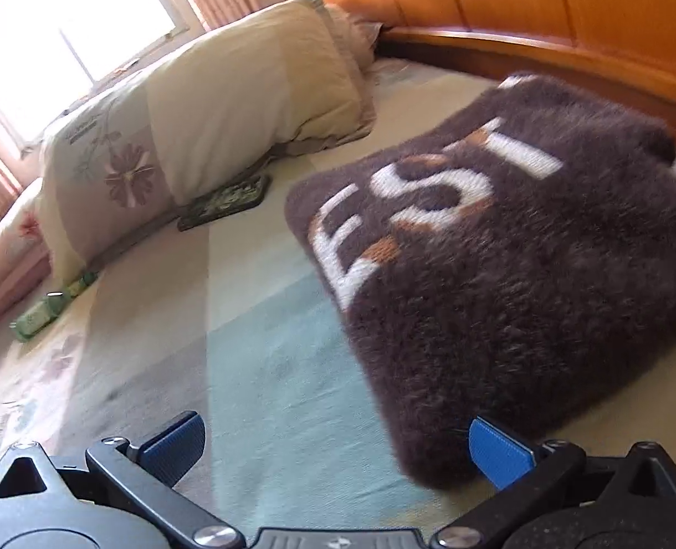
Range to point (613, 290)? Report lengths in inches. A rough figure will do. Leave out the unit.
6

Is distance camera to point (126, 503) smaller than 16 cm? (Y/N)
Y

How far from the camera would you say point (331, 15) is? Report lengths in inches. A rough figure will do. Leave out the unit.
31

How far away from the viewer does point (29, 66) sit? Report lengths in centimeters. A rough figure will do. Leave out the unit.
185

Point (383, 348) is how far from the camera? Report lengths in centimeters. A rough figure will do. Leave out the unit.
20

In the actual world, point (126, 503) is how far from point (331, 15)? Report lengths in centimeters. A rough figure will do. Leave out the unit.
94

